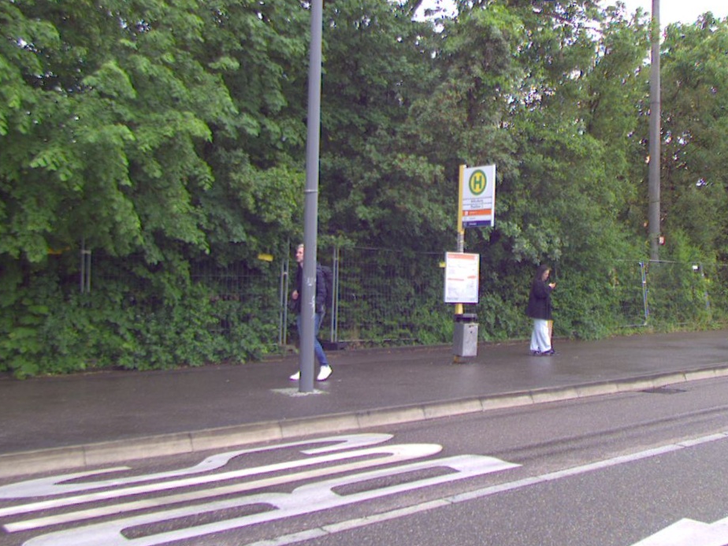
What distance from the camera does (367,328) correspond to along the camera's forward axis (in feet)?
52.8

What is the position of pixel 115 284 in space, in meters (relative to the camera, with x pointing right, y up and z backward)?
(-3.97, -0.18, -12.89)

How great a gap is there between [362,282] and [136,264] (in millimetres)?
4981

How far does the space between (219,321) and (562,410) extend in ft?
24.7

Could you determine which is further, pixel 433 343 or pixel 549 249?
pixel 549 249

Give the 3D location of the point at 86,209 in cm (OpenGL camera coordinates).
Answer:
(-379, 84, -1105)

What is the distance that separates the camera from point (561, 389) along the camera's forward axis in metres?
11.0

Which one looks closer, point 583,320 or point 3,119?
point 3,119

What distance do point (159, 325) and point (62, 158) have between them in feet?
13.0

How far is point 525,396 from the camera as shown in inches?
414

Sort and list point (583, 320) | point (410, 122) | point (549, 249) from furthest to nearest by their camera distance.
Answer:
point (583, 320), point (549, 249), point (410, 122)

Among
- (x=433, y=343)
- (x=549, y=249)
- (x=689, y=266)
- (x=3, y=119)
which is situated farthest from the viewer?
(x=689, y=266)

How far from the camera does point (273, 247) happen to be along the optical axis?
14133 mm

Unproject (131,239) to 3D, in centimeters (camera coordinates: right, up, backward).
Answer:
(-315, 44, -1093)

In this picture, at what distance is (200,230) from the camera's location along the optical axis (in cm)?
1221

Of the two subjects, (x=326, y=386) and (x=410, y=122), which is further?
(x=410, y=122)

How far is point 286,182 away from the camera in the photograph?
13.4 meters

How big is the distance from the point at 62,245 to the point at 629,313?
15.6m

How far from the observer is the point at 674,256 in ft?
77.2

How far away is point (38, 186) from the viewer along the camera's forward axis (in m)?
10.3

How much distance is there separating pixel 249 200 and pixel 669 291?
1460 centimetres

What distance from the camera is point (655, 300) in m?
21.4

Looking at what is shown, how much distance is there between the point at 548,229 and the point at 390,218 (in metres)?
4.36
